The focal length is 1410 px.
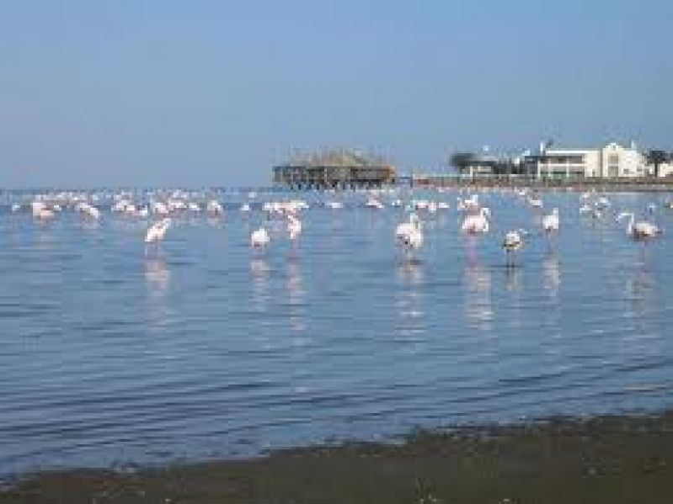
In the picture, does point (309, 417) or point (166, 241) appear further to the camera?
point (166, 241)

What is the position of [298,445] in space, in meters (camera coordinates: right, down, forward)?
(-0.30, 1.55, 11.33)

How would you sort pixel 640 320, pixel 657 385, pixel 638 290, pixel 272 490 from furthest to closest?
1. pixel 638 290
2. pixel 640 320
3. pixel 657 385
4. pixel 272 490

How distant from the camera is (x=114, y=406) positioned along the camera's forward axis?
13.5 metres

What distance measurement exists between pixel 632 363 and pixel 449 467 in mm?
6935

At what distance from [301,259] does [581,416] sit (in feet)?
89.4

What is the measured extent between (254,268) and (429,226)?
34.2 meters

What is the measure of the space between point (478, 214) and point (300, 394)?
55.0m

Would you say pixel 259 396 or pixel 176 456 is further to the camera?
pixel 259 396

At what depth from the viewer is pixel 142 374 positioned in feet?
51.7

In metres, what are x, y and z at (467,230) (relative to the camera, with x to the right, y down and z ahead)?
(4.69, -0.75, 50.41)

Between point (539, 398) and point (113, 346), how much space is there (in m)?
6.83

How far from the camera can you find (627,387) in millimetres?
14587

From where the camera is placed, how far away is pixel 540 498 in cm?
935

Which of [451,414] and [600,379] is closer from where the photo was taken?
[451,414]

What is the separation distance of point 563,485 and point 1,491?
12.6 feet

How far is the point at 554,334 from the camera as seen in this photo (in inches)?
776

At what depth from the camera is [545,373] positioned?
15759mm

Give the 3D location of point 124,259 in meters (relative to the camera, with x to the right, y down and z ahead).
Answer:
(-6.13, 0.22, 40.75)

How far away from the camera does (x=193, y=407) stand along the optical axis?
44.2ft

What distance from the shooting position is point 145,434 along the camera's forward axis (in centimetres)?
1202

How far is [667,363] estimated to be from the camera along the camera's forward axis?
1645 cm

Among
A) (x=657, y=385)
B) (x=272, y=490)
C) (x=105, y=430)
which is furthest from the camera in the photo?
(x=657, y=385)
